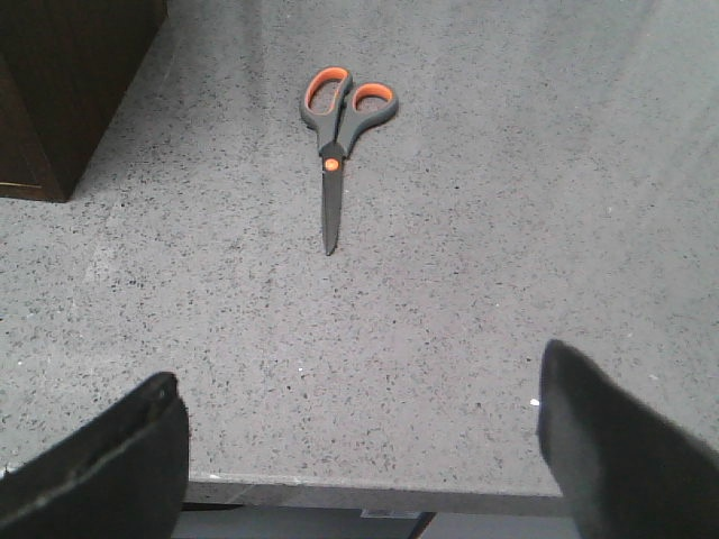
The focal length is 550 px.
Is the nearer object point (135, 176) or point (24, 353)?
point (24, 353)

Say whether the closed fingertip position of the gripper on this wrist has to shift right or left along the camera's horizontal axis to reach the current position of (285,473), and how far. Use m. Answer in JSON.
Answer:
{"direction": "left", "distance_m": 0.037}

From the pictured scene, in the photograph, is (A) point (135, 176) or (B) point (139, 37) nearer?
(A) point (135, 176)

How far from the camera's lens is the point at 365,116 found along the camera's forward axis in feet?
1.44

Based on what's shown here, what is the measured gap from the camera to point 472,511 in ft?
0.93

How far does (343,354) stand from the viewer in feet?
1.03

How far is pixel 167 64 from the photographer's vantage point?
1.540 ft

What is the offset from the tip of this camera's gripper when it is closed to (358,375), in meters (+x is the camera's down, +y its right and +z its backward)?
(0.035, -0.001, -0.192)

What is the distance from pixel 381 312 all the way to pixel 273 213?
0.10 meters

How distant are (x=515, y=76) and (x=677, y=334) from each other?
0.27 meters

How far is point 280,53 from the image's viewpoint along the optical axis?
0.50 meters

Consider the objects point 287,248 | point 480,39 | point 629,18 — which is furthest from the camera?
point 629,18

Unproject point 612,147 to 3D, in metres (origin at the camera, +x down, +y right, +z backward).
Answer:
(-0.089, 0.211, -0.457)

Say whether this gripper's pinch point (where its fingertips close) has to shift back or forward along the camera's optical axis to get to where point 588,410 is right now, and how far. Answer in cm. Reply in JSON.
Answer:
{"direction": "back", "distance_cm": 2.1}

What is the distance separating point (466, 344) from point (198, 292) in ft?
0.53

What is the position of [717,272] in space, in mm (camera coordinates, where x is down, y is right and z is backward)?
(11, 247, -382)

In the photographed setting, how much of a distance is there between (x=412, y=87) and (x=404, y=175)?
115 millimetres

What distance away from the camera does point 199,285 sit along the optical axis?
33.5 centimetres

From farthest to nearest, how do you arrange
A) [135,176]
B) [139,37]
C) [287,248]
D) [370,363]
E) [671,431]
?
[139,37]
[135,176]
[287,248]
[370,363]
[671,431]

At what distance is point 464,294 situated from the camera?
34.9 cm

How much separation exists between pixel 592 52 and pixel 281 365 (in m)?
0.45

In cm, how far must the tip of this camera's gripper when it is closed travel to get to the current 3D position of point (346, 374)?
19.4

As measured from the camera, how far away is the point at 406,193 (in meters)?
0.40

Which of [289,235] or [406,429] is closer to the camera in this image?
[406,429]

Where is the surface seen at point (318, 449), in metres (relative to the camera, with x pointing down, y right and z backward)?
(0.098, -0.019, -0.282)

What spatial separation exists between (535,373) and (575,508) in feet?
0.74

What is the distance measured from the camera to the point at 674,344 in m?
0.34
